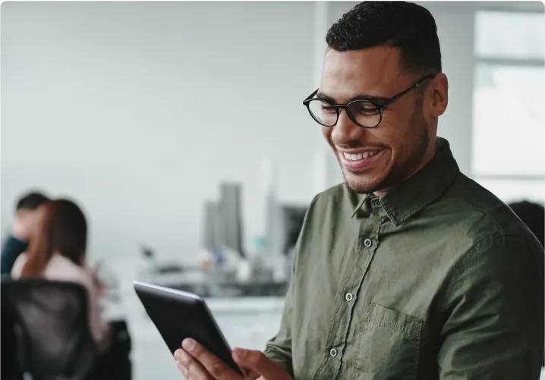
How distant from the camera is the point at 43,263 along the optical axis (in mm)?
3562

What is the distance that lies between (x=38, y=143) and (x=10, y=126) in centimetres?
31

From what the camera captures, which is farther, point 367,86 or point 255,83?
point 255,83

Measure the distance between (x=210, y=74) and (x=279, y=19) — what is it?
3.11ft

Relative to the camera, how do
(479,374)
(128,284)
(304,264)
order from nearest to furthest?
1. (479,374)
2. (304,264)
3. (128,284)

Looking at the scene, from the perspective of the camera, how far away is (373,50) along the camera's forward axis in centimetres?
119

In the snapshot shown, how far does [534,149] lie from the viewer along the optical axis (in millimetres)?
7531

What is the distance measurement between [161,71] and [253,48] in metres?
0.97

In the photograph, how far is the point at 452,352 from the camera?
1.12m

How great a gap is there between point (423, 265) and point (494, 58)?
7.00 metres

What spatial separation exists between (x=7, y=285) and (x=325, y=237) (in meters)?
2.25

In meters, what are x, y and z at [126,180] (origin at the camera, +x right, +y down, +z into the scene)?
(-1.45, -0.09, 7.43)

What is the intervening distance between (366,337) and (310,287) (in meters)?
0.19

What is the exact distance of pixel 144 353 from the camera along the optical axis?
407 centimetres

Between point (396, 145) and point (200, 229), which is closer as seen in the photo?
point (396, 145)

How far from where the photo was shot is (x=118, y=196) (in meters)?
7.42

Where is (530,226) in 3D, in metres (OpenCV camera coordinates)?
(0.72, 0.10, 2.07)

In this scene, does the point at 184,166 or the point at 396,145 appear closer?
the point at 396,145

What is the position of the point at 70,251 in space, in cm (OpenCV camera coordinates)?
(-97, 30, 360)

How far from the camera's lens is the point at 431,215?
124cm

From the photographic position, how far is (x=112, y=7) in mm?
7387

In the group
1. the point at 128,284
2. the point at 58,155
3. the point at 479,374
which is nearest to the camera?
the point at 479,374

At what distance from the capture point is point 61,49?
24.1ft
